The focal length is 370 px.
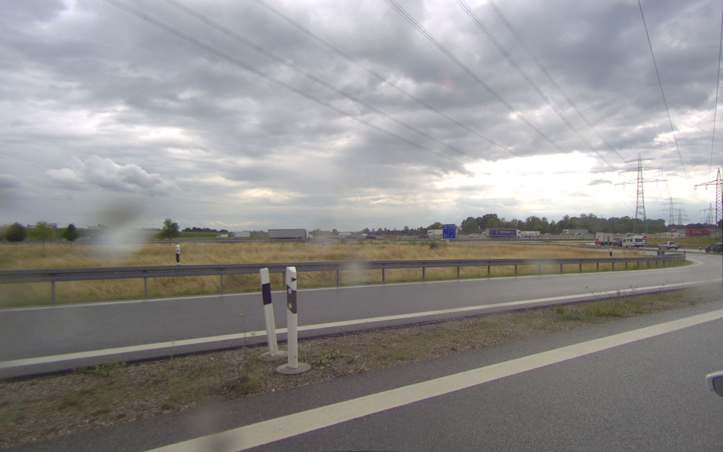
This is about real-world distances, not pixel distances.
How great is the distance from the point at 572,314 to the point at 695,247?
69398mm

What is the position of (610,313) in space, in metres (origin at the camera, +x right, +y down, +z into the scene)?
(4.70, 1.56, 7.08)

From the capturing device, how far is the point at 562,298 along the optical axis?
9.12m

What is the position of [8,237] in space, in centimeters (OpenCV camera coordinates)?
(-7584, 179, 7908)

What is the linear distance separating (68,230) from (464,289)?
313ft

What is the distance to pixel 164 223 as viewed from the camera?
78.7 meters

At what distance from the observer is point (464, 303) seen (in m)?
8.17

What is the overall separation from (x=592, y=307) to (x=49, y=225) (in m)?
84.5

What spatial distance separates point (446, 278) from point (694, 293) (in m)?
7.16

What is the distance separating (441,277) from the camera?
1445 cm

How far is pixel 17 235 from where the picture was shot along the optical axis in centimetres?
7922

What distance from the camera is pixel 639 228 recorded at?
72665 millimetres

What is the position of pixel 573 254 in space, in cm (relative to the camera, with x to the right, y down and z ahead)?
(1193, 140, 2117)

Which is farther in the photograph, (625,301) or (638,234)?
(638,234)

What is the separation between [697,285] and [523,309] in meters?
7.59

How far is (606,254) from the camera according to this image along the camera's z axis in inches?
933

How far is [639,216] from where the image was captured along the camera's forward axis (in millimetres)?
72686

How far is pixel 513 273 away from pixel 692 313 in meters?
9.89

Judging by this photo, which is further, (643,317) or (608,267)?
(608,267)

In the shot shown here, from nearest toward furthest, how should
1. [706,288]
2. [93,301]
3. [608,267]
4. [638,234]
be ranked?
[93,301], [706,288], [608,267], [638,234]

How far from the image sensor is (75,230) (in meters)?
80.0

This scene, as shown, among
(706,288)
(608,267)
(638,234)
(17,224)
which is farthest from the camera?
(17,224)
